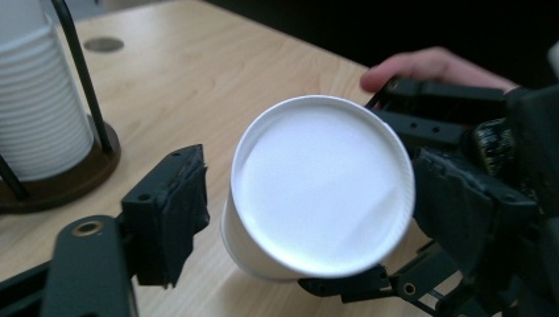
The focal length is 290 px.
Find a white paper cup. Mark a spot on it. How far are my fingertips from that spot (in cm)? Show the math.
Where the fingertips would meet: at (303, 177), depth ≈ 11.4 cm
White paper cup: at (282, 221), depth ≈ 10.5 cm
Forward = object depth - fingertip depth = 10.5 - 11.4 = -0.9 cm
Right of the fingertips ≈ -0.8 cm
Down from the fingertips ≈ 1.5 cm
Distance = sqrt(forward^2 + right^2 + down^2) = sqrt((-0.9)^2 + (-0.8)^2 + 1.5^2) = 1.9 cm
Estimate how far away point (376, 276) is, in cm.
12.6
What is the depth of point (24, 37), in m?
0.164
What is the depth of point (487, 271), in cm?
7.0
